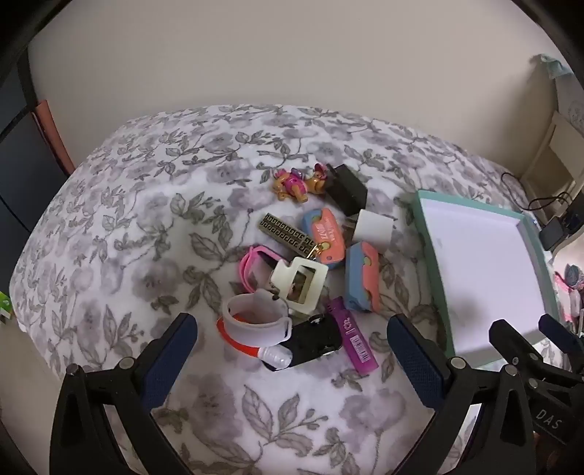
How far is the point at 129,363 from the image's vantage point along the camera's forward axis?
0.194 feet

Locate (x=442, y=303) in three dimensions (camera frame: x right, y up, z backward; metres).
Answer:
(0.153, -0.052, -0.185)

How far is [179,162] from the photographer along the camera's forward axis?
347mm

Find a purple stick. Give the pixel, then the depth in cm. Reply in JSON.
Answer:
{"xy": [352, 336], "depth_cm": 18.7}

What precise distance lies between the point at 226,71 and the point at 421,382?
0.651 metres

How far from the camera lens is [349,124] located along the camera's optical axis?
1.325 feet

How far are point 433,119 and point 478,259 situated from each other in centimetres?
36.8

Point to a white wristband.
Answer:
(255, 321)

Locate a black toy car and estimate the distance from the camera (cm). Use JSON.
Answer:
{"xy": [314, 339], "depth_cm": 17.0}

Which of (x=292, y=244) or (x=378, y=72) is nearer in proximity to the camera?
(x=292, y=244)

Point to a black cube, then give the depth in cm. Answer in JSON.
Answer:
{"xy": [345, 188], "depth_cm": 24.0}

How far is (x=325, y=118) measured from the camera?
41.5 centimetres

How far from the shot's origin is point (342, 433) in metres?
0.147

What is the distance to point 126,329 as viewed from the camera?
194 mm

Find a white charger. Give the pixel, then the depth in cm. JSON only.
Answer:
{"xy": [374, 225], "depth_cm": 23.4}

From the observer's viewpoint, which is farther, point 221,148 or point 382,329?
point 221,148

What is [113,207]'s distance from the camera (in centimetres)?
29.6

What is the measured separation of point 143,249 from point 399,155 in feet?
1.433

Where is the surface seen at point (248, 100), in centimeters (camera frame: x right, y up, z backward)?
(-10.9, 38.8, -47.5)

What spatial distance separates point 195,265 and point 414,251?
0.260 meters

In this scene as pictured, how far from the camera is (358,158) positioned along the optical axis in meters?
0.335

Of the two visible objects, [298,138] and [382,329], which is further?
[298,138]
